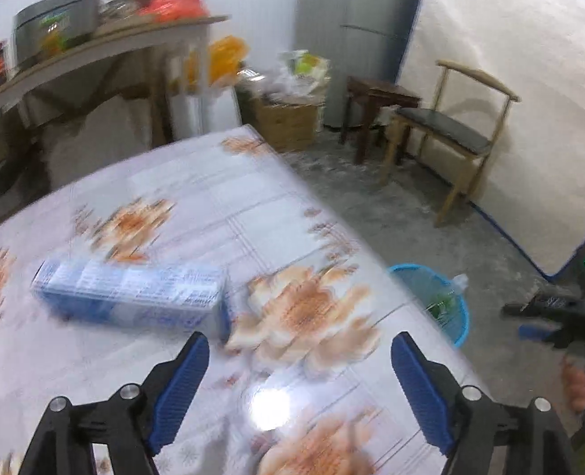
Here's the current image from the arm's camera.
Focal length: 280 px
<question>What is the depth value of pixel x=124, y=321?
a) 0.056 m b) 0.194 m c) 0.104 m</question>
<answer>b)</answer>
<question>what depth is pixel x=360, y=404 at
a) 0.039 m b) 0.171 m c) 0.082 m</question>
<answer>b)</answer>
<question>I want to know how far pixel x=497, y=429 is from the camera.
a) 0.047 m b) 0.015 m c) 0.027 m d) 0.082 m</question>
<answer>a)</answer>
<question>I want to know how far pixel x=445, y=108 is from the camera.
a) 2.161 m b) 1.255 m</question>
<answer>b)</answer>
